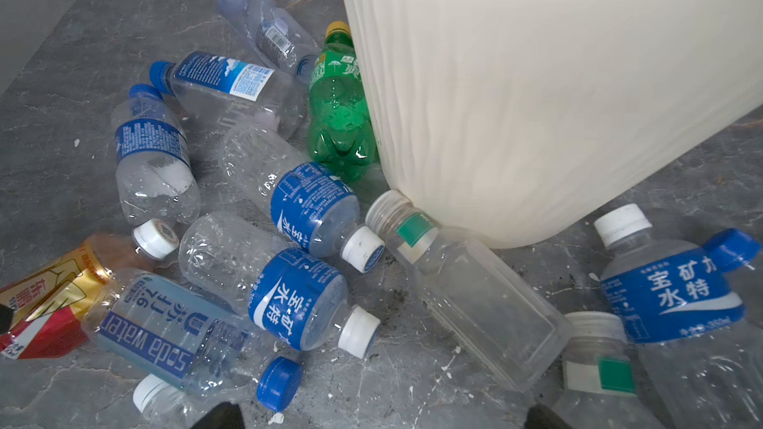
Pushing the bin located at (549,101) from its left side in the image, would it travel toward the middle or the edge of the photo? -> the edge
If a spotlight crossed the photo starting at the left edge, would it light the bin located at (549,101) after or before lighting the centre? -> after
